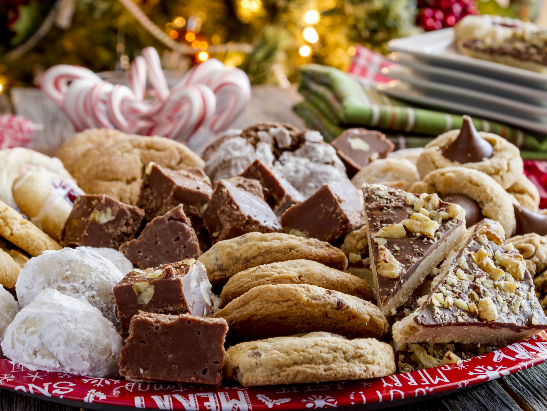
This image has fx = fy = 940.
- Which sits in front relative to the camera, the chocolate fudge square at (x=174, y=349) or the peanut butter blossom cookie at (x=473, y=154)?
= chocolate fudge square
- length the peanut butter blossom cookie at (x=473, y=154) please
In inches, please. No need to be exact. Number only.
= 2
